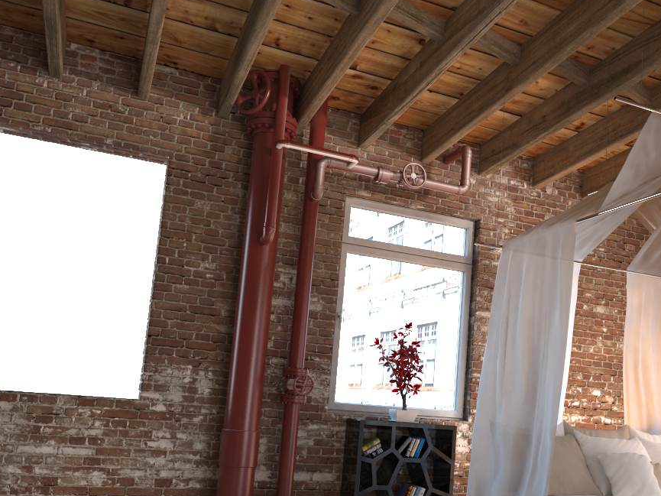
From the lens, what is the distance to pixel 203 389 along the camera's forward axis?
4995 millimetres

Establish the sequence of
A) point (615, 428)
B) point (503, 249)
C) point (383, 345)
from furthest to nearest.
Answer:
point (615, 428)
point (383, 345)
point (503, 249)

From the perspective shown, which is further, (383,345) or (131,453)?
(383,345)

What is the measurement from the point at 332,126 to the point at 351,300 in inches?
57.1

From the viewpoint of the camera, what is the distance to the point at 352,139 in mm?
5771

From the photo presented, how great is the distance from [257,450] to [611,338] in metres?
3.64

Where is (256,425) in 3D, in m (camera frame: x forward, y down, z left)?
(4.78, 1.27, 0.53)

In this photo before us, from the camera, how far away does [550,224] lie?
13.5 feet

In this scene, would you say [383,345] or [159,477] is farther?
[383,345]

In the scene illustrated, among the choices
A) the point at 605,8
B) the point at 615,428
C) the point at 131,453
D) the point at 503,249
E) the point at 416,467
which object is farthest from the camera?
the point at 615,428

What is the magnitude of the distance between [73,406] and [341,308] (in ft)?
6.94

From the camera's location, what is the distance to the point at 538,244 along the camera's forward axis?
4.09 metres

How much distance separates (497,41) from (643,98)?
1.31 metres

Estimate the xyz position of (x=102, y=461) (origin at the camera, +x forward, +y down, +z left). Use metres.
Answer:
(4.68, 1.48, 1.58)

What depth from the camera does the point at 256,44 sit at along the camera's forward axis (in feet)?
14.6

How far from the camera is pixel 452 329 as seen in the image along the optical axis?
586 cm

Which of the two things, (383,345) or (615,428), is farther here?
(615,428)

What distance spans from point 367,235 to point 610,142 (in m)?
2.10

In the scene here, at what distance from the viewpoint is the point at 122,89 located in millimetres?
5219

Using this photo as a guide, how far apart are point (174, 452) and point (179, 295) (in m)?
1.14

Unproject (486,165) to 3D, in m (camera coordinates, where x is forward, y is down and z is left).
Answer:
(6.01, -0.73, -1.38)

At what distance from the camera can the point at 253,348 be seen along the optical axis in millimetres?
4850

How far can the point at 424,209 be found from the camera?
19.4 ft
